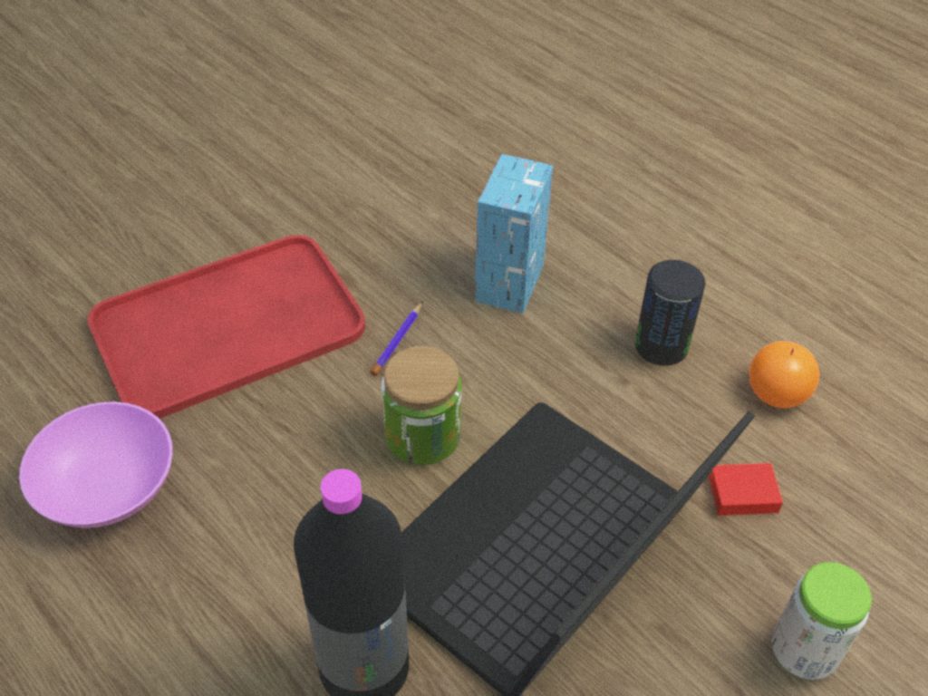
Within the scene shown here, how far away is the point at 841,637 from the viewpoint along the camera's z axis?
0.977m

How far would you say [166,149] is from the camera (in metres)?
1.568

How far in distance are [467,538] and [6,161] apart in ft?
2.967

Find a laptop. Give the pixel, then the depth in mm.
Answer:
(534, 544), 1130 mm

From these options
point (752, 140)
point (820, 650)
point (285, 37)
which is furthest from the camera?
point (285, 37)

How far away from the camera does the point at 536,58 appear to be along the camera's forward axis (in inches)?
68.11

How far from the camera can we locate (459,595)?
3.574ft

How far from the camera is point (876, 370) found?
4.295 ft

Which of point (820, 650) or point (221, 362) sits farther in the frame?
point (221, 362)

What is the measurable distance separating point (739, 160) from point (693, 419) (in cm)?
48.9

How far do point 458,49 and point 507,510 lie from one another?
34.70 inches

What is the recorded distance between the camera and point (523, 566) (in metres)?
1.112

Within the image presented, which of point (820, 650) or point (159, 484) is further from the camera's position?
point (159, 484)

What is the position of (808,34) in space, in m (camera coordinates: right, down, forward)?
(0.569, -0.516, 1.784)

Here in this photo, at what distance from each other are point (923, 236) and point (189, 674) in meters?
1.088

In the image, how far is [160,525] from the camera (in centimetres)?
115.4

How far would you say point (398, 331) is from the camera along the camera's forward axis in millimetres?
1330

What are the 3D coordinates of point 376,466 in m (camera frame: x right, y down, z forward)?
(-0.098, 0.132, 1.208)

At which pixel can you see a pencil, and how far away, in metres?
(395, 341), 1.318 metres
